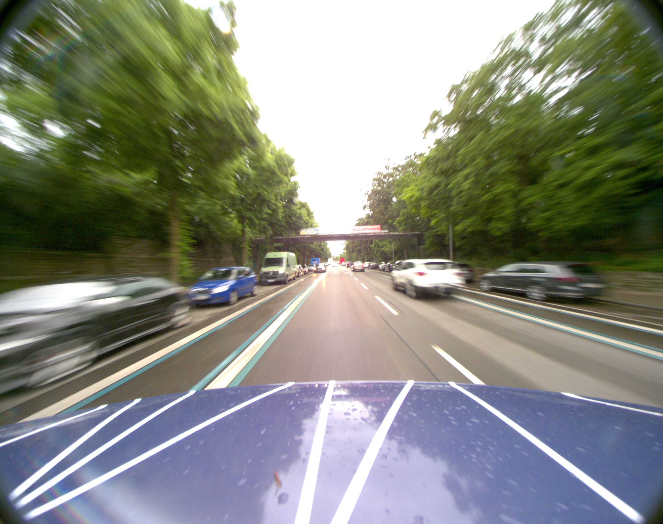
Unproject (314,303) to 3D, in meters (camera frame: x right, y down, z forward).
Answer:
(-0.76, 1.60, 9.63)

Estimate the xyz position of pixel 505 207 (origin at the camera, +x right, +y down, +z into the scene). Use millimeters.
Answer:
(9111, -3004, 12259)

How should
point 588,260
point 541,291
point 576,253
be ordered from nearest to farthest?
1. point 541,291
2. point 588,260
3. point 576,253

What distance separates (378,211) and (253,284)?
28.1 meters

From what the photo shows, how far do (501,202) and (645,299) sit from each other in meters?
6.78

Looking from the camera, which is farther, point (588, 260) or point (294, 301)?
point (588, 260)

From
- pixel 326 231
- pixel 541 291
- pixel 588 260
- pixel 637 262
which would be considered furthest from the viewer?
pixel 326 231

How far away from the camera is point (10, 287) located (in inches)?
343

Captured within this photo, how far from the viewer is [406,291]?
9868 mm

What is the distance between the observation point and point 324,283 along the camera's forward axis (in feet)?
58.3

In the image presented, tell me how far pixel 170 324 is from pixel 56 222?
11180 mm

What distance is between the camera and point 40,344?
9.89 feet

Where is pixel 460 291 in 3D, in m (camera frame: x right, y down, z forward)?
(4.18, 0.86, 7.59)

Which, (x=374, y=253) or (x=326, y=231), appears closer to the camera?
(x=326, y=231)

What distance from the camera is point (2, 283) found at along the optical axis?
28.7ft

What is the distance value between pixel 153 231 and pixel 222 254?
937 cm

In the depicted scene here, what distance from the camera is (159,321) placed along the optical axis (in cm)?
513

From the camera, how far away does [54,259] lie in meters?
10.5

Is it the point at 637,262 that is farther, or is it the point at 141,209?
the point at 637,262

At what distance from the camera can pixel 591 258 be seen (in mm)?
13048

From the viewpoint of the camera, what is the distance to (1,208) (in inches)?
411

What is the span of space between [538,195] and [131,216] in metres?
21.1

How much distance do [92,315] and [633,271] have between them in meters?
18.0
